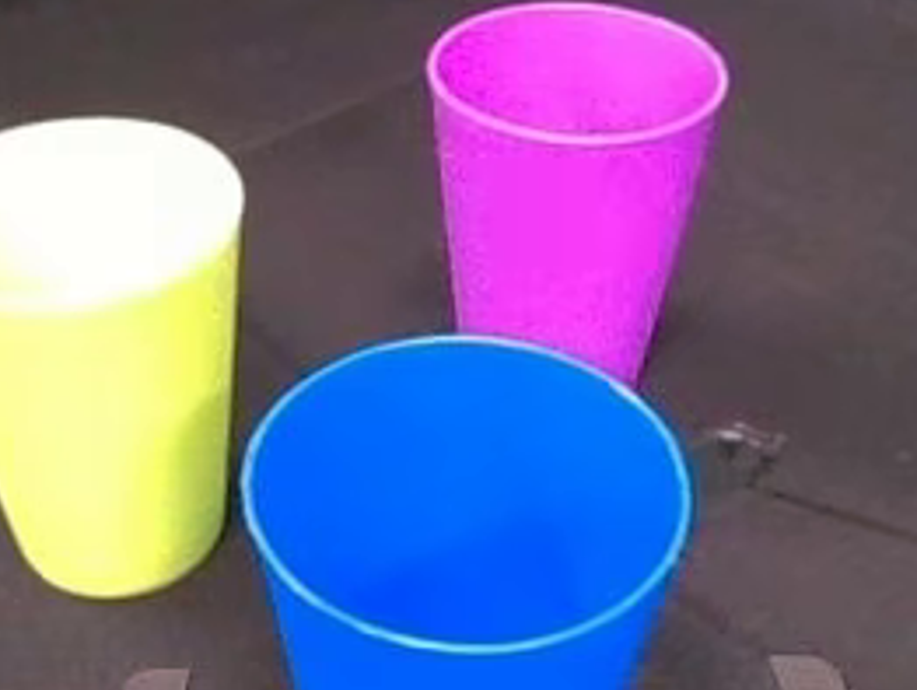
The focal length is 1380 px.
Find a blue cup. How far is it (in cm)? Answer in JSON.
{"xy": [467, 502], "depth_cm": 23.6}
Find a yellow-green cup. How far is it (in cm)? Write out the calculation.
Position in the image: (64, 253)
Endpoints: (45, 576), (71, 122)
Span in pixels = √((71 − 45)² + (576 − 122)²) = 455 px
True span ≈ 9.2 cm
Distance from the camera = focal length × true span ÷ span in pixels = 1380 × 9.2 ÷ 455 = 27.9 cm
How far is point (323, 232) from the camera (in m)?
0.391
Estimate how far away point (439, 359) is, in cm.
22.1
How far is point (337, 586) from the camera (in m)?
0.231
